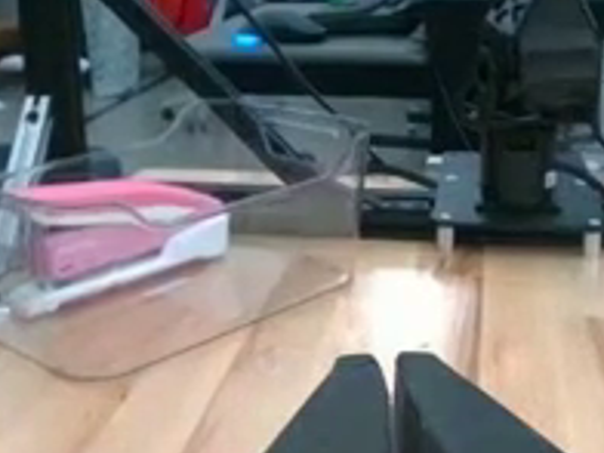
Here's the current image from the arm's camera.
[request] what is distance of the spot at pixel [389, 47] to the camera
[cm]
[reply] 131.2 cm
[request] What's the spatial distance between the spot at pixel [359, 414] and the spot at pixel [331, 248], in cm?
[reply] 66.6 cm
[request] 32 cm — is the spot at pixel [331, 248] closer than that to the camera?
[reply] no
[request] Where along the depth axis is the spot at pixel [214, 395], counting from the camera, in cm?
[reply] 53.2 cm
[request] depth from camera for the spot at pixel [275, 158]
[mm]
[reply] 762 mm
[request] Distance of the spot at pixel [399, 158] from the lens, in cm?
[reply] 95.5 cm
